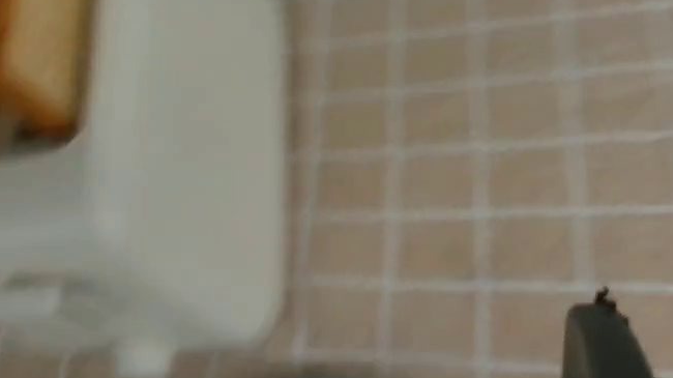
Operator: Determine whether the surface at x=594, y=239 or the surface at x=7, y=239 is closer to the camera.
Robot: The surface at x=7, y=239.
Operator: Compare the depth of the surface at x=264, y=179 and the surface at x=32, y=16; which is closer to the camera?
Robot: The surface at x=32, y=16.
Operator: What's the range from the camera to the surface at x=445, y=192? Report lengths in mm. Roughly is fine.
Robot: 484mm.
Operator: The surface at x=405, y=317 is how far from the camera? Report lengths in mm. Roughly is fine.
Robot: 463mm.
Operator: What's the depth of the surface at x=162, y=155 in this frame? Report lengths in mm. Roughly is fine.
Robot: 383mm.
